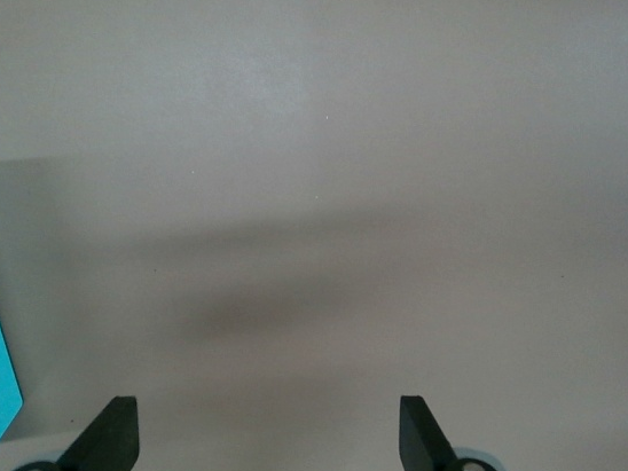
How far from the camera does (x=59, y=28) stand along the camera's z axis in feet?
1.438

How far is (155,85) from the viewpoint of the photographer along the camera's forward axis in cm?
46.3

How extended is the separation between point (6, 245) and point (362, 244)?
15.98 inches

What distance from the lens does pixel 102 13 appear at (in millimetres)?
441

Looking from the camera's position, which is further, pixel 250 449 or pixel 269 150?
pixel 250 449

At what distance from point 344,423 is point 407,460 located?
48.0 centimetres

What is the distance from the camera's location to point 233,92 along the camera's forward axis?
0.474 m

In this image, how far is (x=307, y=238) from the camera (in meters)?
0.523

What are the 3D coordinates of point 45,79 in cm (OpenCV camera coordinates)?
(-27.9, -16.2, 44.8)

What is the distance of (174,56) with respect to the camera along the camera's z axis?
1.505ft

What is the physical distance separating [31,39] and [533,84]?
0.543 metres

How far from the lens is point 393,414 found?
23.27 inches

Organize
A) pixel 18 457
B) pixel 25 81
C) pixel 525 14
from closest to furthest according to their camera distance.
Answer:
1. pixel 25 81
2. pixel 525 14
3. pixel 18 457

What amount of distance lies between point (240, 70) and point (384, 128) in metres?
0.171

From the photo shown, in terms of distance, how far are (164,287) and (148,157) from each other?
0.495 ft

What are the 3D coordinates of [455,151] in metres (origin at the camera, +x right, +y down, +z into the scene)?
(0.164, -0.097, 0.519)

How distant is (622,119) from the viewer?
0.535 meters

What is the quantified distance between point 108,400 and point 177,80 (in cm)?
39.4

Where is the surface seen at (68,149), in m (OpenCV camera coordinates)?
(-0.265, -0.093, 0.467)

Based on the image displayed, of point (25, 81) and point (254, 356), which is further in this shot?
point (254, 356)

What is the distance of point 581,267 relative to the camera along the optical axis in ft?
1.884

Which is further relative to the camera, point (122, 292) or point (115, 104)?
point (122, 292)

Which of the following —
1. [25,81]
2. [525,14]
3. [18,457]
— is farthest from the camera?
[18,457]
